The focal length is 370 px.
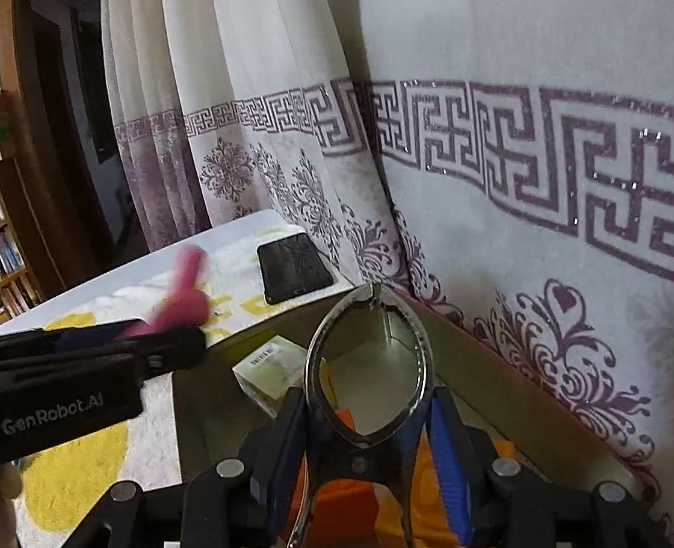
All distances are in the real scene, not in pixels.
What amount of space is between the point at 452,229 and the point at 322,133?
10.5cm

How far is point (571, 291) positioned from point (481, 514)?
90 mm

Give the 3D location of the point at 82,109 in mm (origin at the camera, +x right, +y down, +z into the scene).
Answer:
(-2221, -1451, 2398)

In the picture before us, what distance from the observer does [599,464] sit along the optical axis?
0.404 ft

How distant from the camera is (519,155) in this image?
0.365 ft

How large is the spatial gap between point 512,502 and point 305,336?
0.751 ft

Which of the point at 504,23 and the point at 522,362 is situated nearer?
the point at 504,23

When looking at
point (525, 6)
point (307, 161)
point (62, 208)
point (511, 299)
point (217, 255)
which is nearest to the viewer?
point (525, 6)

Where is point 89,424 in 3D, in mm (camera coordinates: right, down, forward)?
(-72, 41, 82)

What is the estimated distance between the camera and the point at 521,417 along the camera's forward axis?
17.7 centimetres

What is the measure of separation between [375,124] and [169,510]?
224mm

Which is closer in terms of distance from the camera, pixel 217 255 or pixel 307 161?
pixel 307 161

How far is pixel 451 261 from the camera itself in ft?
0.666

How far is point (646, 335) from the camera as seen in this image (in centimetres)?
8.7

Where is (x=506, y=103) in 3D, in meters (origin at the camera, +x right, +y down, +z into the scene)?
(0.056, -0.059, 0.107)

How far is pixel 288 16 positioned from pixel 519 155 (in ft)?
0.563

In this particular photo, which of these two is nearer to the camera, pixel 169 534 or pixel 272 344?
pixel 169 534

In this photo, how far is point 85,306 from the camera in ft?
1.701

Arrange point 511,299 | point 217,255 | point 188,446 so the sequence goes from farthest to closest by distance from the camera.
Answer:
point 217,255, point 188,446, point 511,299

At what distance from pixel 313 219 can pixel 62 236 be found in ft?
5.651

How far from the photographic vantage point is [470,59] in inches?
4.84

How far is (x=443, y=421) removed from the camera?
0.092 metres

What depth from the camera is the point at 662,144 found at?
0.062 meters
